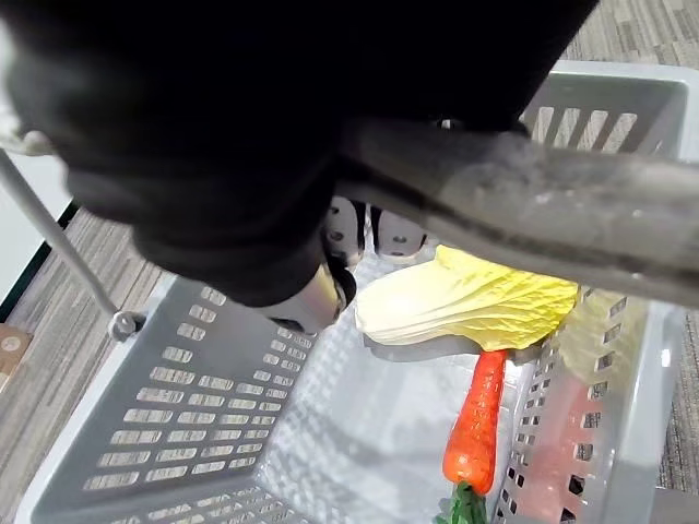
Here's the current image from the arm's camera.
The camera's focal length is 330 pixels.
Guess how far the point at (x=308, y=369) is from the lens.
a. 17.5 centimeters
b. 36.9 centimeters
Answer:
b.
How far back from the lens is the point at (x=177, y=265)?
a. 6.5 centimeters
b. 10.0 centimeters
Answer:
a.
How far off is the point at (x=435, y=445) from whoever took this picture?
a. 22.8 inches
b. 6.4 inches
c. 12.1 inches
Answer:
c.
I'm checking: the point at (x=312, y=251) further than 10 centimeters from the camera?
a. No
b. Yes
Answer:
a.
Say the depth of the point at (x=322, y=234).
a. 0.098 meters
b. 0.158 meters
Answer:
a.
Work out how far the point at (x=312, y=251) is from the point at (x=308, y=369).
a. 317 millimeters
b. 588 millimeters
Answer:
a.
